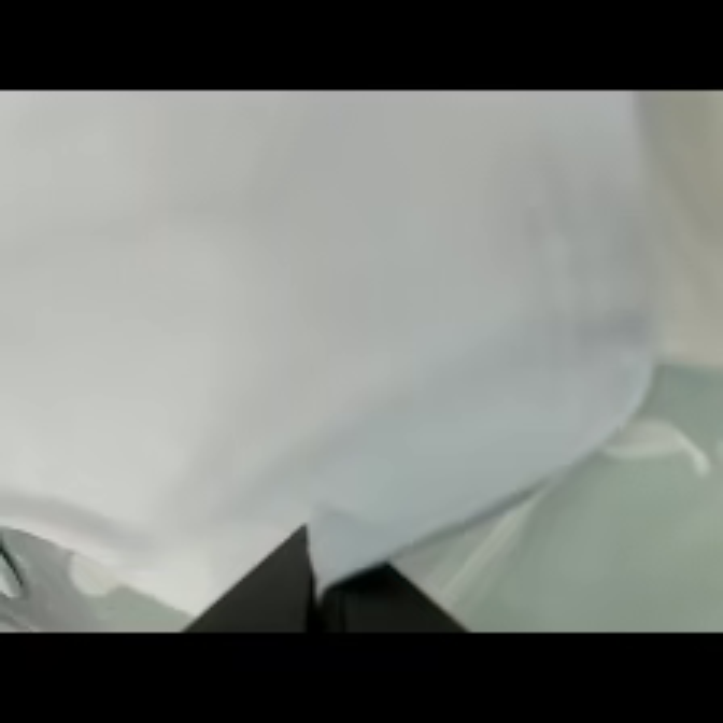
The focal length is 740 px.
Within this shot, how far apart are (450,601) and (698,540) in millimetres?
83

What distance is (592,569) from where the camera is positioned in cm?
20.2

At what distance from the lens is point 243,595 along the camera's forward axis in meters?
0.144

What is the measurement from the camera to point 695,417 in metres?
0.164

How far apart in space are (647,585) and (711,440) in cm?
4.9

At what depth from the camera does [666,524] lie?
0.182 meters

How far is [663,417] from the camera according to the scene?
0.170 m

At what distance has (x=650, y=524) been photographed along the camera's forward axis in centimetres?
18.5

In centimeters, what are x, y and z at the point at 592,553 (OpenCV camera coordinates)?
(7.5, 4.1, 20.0)

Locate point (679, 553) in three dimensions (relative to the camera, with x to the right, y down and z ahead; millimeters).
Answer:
(90, 37, 183)

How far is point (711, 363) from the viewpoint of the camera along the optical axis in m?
0.154

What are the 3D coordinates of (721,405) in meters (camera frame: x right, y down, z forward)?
(0.086, 0.001, 0.157)

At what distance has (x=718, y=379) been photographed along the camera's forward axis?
155 millimetres

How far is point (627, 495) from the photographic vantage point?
7.31 inches
